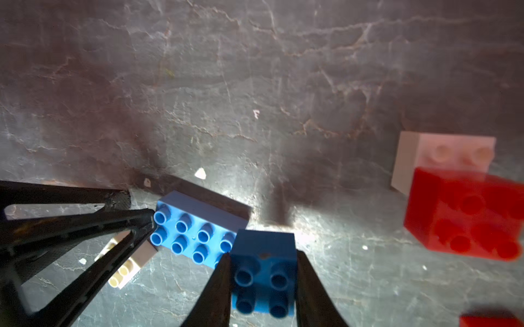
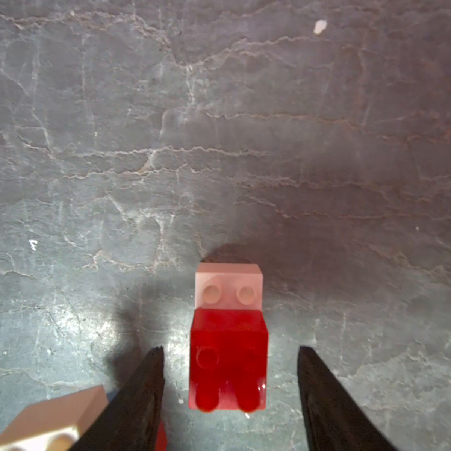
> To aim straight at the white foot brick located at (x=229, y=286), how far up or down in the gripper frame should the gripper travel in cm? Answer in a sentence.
I'd say 1.0 cm up.
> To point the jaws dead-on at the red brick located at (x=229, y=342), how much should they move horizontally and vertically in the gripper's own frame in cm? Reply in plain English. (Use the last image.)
0.0 cm right and 0.3 cm up in the end effector's frame.
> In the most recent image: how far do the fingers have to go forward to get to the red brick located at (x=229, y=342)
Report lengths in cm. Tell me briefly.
Estimated 0.7 cm.
